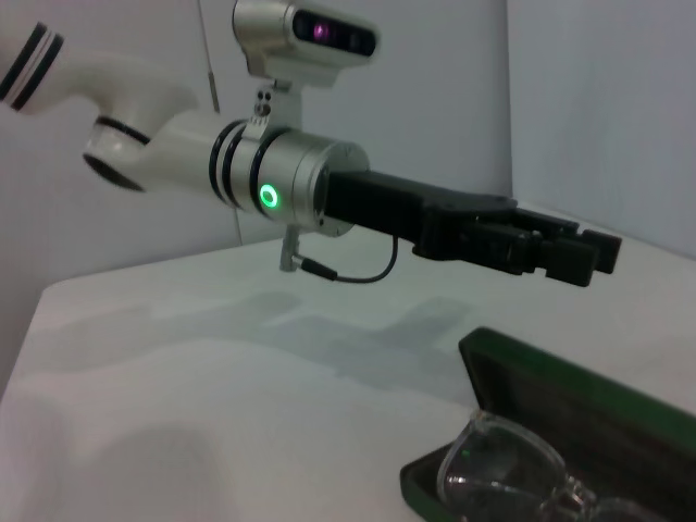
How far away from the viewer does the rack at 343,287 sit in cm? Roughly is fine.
I can't see the rack here.
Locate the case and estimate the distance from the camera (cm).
576,385, 30 centimetres
